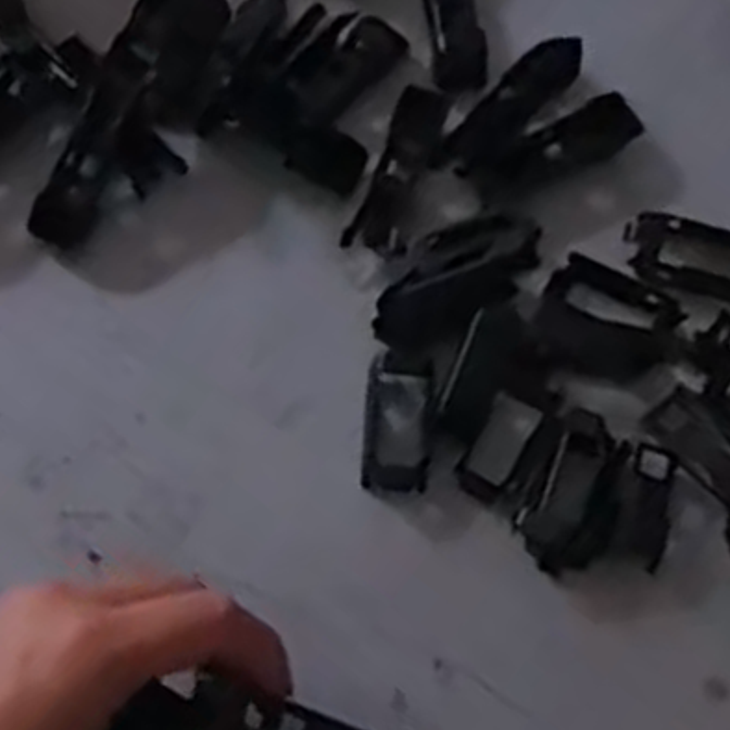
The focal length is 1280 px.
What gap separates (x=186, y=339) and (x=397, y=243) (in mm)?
82

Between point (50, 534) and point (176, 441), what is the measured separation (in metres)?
0.052

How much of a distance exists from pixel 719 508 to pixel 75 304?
230 millimetres

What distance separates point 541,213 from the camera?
46.4 cm

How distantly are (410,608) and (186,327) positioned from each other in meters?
0.123

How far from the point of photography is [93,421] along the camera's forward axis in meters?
0.432

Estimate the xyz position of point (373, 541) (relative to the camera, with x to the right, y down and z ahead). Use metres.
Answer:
(0.002, 0.058, 0.425)

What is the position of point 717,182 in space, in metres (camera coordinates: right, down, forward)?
(0.125, -0.065, 0.473)

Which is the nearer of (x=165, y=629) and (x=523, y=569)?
(x=165, y=629)

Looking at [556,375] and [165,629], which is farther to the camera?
[556,375]

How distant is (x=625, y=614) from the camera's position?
42.8cm

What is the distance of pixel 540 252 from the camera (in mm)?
458

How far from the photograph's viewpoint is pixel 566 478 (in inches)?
17.07

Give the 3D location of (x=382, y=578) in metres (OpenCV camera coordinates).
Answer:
(0.005, 0.070, 0.422)

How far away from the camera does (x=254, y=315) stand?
1.457ft

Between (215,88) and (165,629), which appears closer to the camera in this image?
(165,629)

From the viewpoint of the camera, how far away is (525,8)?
0.491 meters

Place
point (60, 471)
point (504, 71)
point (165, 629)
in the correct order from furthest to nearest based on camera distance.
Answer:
point (504, 71), point (60, 471), point (165, 629)

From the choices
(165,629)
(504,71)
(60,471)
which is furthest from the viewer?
(504,71)

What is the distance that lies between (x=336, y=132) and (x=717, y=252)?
14.0cm

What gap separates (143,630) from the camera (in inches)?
13.41

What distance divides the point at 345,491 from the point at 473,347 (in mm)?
66

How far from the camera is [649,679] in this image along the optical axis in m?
0.424
